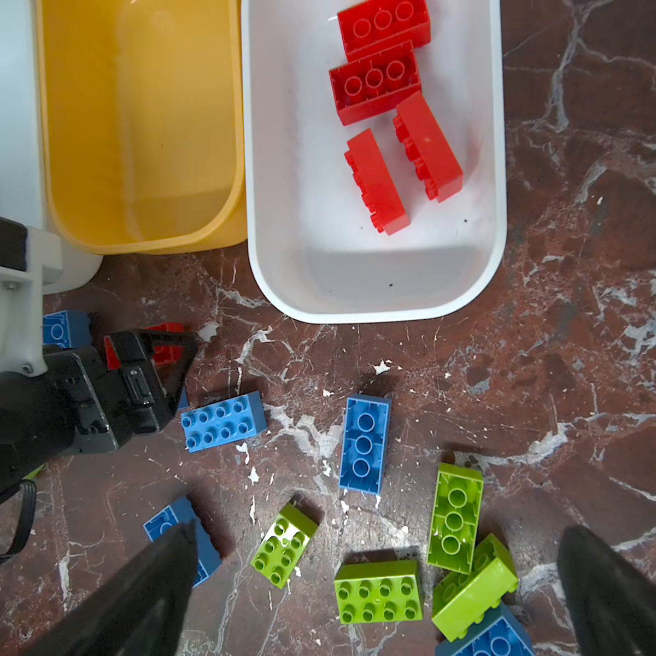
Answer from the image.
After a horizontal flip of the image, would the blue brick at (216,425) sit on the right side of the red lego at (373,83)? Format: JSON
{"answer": "yes"}
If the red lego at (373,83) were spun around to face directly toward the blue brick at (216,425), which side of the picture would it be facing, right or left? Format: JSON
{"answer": "left"}
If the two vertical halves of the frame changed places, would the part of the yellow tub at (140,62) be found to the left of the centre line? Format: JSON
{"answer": "no"}
